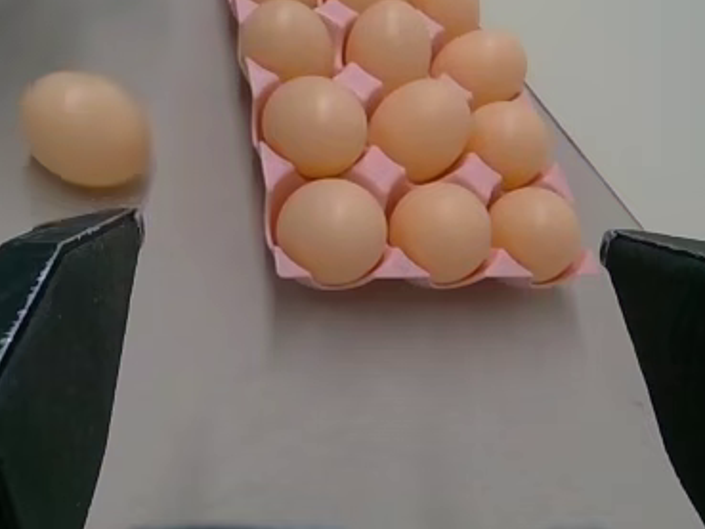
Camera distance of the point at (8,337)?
around 63 millimetres
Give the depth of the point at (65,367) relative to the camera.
around 73 millimetres
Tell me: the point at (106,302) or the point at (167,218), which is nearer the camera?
the point at (106,302)
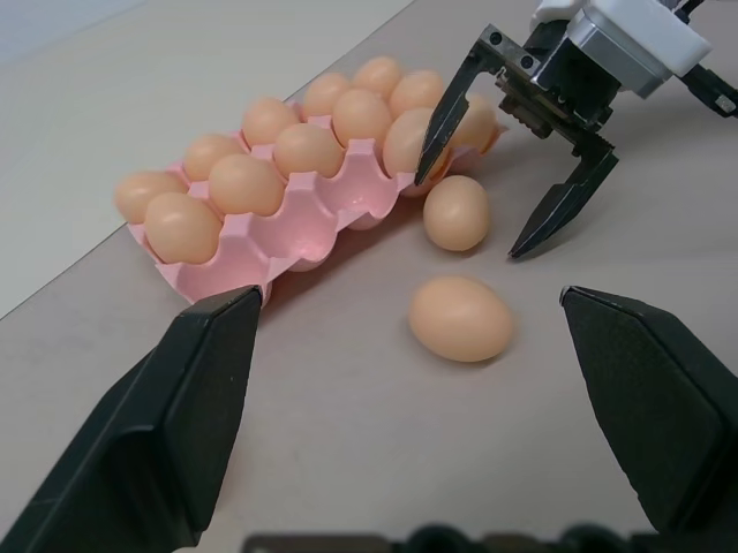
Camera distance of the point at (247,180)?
around 255 millimetres
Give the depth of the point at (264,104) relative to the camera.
around 302 millimetres
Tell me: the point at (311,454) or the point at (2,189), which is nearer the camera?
the point at (311,454)
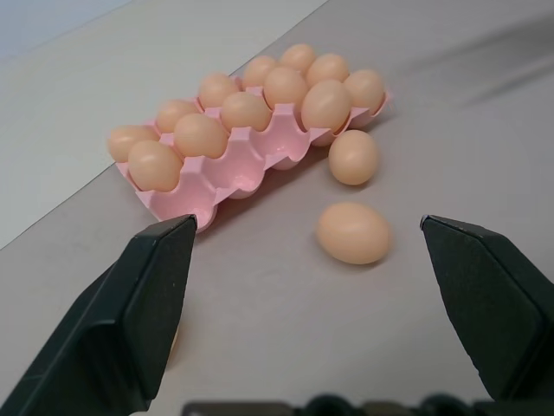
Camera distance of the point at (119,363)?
around 62 millimetres
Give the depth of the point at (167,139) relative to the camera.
around 281 millimetres
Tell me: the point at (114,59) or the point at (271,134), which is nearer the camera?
the point at (271,134)
